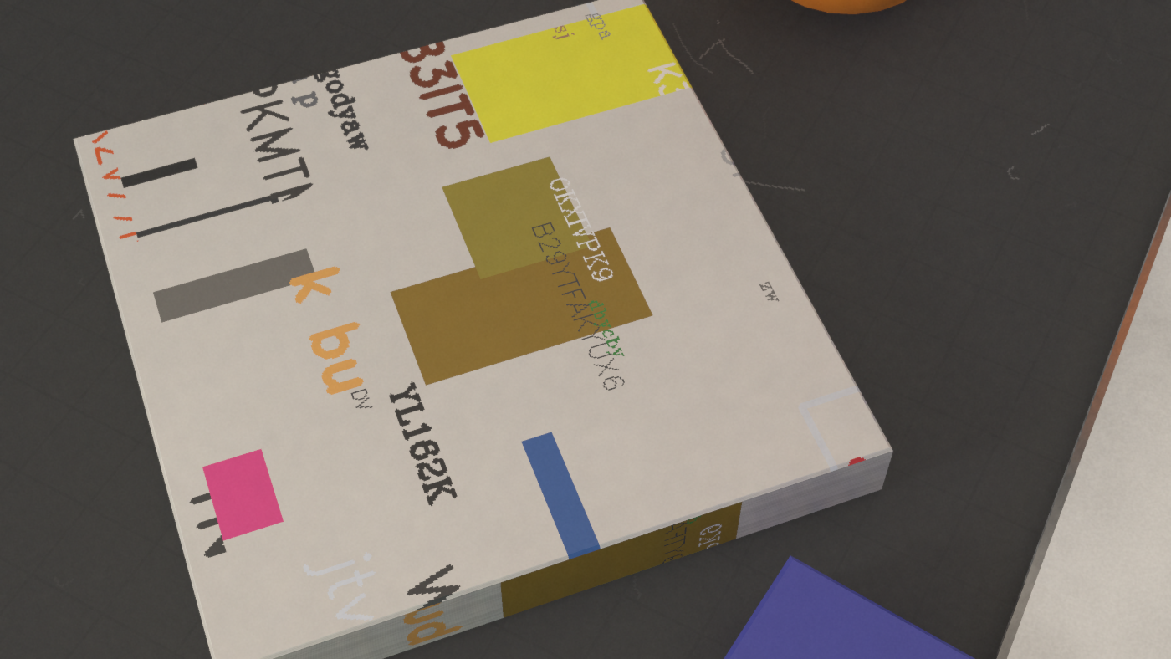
the point at <155, 337> ↔ the point at <456, 388> distance (millimeters)	77
the point at <463, 342> depth value (millimeters)	417
measured depth of the point at <456, 388> (millimeters)	410
the point at <906, 641> ↔ the point at <299, 328> distance (millimeters)	165
the point at <906, 641> distance to camera (millimeters)	368
